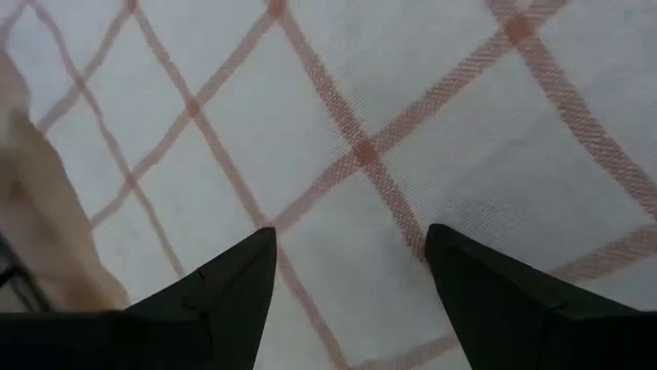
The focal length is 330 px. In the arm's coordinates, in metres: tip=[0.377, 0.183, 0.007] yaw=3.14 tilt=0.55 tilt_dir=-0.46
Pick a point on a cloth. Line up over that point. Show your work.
Cloth: pixel (343, 121)
Where the gripper would land: (368, 236)
Error right in the image: about -0.010 m
Error up in the image: about 0.040 m
Image right, in the arm's axes = (cos(yaw), sin(yaw)) = (cos(3.14), sin(3.14)) = (-1.000, 0.002)
Image up, in the arm's axes = (-sin(yaw), cos(yaw)) = (-0.002, -1.000)
Move = error right * image right + error up * image up = -0.010 * (-1.000, 0.002) + 0.040 * (-0.002, -1.000) = (0.010, -0.040) m
Target = tip + move = (0.377, 0.183) + (0.010, -0.040) = (0.387, 0.143) m
Length of the move = sqrt(0.010^2 + (-0.040)^2) = 0.041 m
Lined up before moving (within 0.02 m)? 0.041 >= 0.02, so no
